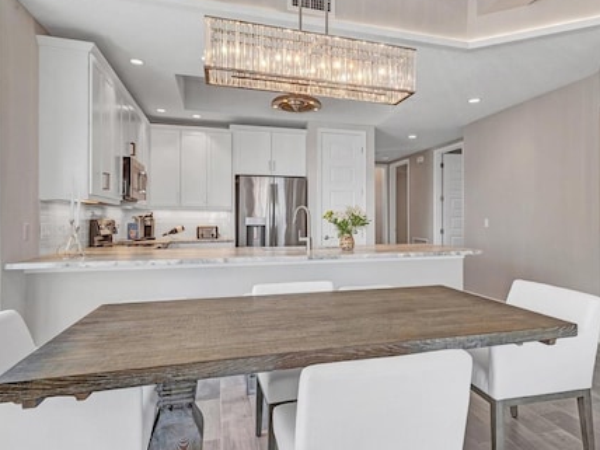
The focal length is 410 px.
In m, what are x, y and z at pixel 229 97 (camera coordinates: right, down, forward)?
(-0.82, -1.54, 5.20)

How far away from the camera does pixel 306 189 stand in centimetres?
574

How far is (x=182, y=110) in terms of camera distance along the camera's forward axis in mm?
5163

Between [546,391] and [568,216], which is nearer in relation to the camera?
[546,391]

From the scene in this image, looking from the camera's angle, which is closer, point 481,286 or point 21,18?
point 21,18

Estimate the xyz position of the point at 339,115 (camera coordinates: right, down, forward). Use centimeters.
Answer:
(56, -146, 554)

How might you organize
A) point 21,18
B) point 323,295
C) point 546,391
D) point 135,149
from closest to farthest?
point 546,391
point 323,295
point 21,18
point 135,149

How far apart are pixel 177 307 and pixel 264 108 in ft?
12.5

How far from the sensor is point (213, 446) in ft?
7.36

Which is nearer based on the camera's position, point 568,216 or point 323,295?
point 323,295

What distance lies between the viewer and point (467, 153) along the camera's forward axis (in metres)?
5.76

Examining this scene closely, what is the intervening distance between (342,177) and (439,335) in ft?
14.7

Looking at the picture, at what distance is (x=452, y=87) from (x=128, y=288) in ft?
11.3

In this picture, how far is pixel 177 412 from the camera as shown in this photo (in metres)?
1.44

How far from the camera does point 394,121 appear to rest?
5477 millimetres

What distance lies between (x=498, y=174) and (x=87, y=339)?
4.98 meters

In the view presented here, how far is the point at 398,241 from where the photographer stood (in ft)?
28.7

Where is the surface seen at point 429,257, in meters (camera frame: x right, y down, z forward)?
(1.09, 0.27, 3.34)

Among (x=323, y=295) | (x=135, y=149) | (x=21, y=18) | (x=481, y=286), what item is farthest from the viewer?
(x=481, y=286)

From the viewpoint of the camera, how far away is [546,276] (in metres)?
4.24

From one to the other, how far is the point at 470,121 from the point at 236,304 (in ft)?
15.5

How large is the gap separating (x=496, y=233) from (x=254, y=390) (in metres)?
3.75

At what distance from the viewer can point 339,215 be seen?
574cm
